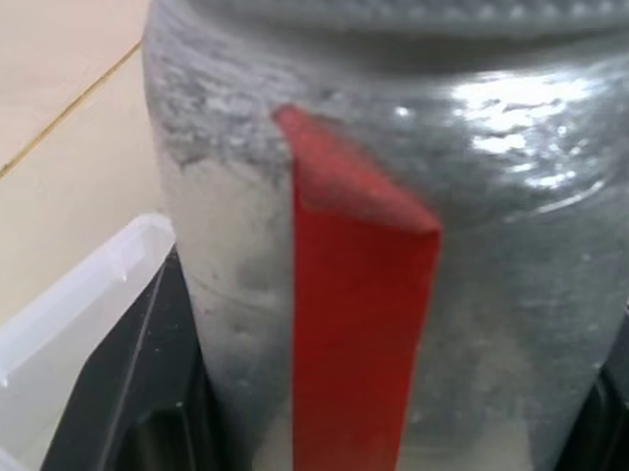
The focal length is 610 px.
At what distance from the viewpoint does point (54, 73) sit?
369 millimetres

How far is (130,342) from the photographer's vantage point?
0.220ft

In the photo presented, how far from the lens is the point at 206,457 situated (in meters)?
0.07

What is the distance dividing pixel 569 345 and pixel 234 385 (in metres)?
0.03

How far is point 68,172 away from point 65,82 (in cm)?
9.5

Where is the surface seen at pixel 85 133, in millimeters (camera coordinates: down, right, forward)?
(-55, -123, 321)

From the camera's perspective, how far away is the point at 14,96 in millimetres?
350

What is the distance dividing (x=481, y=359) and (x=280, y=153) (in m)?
0.03

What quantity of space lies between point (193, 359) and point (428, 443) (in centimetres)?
2.5

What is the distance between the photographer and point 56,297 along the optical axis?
0.20 m

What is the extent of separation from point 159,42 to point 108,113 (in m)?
0.30

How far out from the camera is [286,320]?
5.5cm

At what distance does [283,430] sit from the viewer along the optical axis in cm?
6.1

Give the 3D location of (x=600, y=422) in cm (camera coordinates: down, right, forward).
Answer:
(1.9, 2.9, 6.4)

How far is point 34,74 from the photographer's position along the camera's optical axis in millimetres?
369

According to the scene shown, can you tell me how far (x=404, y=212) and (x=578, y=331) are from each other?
0.066ft

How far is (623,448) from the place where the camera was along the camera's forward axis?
0.210ft

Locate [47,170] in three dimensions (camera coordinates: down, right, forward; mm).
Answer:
(-32, -133, 297)
